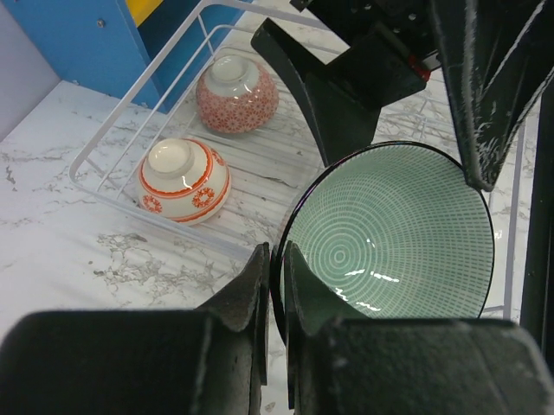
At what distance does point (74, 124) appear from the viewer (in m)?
0.49

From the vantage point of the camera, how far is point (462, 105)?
13.2 cm

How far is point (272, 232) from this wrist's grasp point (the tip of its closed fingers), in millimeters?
262

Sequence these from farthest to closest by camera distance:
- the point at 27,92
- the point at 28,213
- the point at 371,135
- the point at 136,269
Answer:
the point at 27,92 → the point at 28,213 → the point at 136,269 → the point at 371,135

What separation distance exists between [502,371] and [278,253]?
0.327 feet

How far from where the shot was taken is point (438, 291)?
0.571ft

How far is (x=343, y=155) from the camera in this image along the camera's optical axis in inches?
8.65

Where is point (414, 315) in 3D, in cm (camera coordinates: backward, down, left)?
(-17.5, 5.5, -6.9)

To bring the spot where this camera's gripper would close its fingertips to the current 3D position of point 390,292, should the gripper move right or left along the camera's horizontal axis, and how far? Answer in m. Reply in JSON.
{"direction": "right", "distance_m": 0.060}

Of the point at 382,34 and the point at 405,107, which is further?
the point at 405,107

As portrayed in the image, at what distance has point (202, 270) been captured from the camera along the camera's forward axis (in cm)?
39.0

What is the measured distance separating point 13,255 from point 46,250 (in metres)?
0.04

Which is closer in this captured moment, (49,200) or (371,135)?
(371,135)

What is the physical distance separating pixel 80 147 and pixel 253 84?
26.1 centimetres

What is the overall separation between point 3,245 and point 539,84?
528 mm

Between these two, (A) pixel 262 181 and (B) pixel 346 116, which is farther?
(A) pixel 262 181

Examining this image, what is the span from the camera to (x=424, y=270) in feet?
0.59

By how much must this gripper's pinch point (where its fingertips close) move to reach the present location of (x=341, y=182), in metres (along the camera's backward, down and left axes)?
(-0.014, -0.031, -0.030)

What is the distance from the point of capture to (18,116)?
19.45 inches

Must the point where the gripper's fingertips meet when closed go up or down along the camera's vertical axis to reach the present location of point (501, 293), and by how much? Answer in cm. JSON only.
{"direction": "down", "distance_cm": 7.6}

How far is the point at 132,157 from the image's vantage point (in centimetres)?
46.3

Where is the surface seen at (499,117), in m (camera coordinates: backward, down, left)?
(-0.139, -0.038, -0.090)

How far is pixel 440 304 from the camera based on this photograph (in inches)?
6.77

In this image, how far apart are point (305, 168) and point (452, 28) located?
1.073ft

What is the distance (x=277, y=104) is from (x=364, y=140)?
0.850 ft

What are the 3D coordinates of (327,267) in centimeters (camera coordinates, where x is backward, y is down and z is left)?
(-17.7, 3.1, -2.4)

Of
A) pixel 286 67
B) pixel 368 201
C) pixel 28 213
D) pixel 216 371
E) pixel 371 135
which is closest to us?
pixel 216 371
